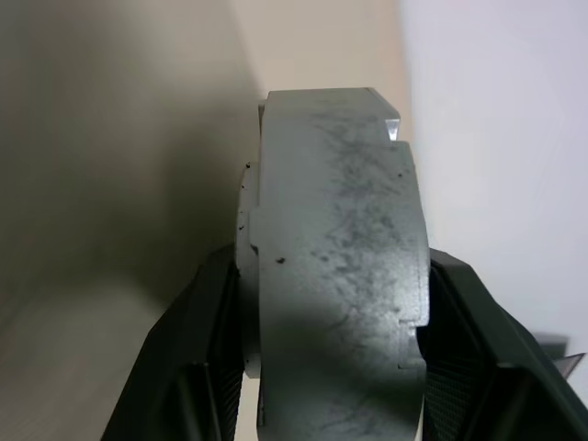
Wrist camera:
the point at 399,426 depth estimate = 64 millimeters
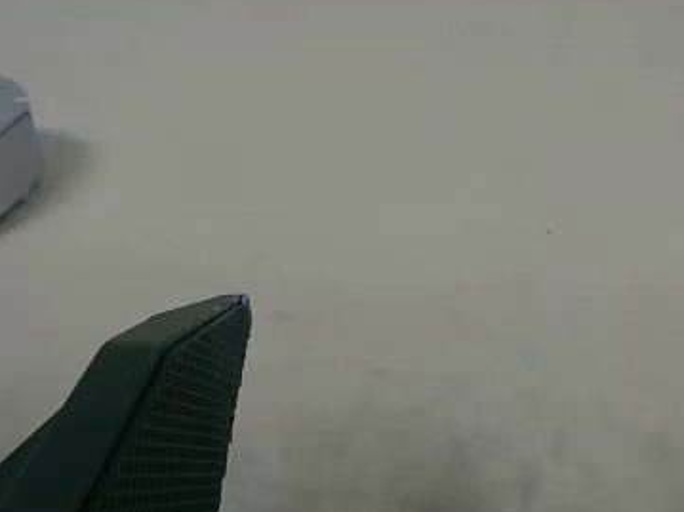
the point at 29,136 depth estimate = 236 millimeters
